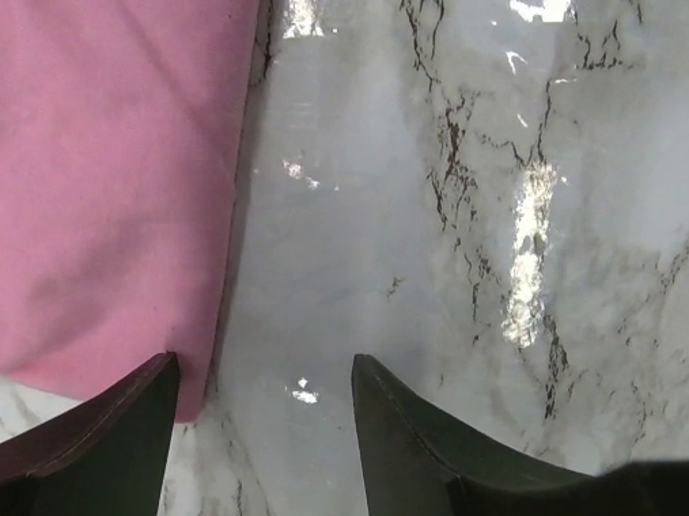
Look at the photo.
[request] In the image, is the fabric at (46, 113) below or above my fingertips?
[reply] Above.
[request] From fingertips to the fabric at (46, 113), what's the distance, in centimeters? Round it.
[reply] Roughly 8 centimeters.
